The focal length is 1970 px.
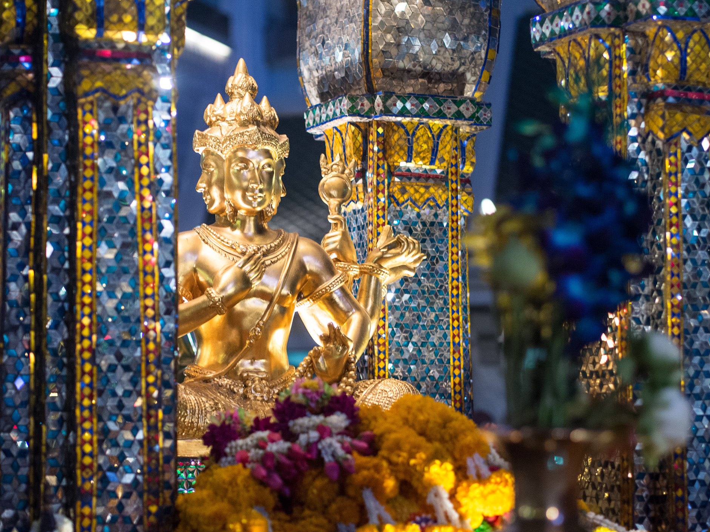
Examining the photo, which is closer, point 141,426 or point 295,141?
point 141,426

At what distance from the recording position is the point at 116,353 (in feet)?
22.2

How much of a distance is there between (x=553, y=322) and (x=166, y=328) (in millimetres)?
2312

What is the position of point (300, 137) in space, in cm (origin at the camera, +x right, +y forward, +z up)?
(-45, 1625, 106)

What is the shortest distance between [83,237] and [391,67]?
14.6 feet

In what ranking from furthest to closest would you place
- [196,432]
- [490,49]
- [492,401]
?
[492,401] > [490,49] > [196,432]

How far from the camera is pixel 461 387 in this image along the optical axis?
11154 mm

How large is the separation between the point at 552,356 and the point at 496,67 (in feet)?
39.0

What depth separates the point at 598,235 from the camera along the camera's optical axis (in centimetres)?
478

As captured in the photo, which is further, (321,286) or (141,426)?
(321,286)

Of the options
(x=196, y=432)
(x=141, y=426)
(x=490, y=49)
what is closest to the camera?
(x=141, y=426)

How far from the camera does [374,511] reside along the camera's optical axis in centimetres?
661

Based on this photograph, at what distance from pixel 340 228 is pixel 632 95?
8.51 feet

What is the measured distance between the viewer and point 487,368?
51.4 feet

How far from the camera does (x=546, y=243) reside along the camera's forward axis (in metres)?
4.82

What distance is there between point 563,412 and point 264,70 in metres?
11.8

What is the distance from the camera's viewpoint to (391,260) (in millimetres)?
10789

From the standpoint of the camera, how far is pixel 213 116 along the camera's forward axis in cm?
1061

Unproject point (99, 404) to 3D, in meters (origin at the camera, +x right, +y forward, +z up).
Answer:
(-0.87, 6.71, -0.47)

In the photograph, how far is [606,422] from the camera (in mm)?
4870

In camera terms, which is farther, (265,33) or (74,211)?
(265,33)

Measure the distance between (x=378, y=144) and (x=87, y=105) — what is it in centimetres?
439

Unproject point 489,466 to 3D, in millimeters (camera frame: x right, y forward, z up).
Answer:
(491, 7209, -733)
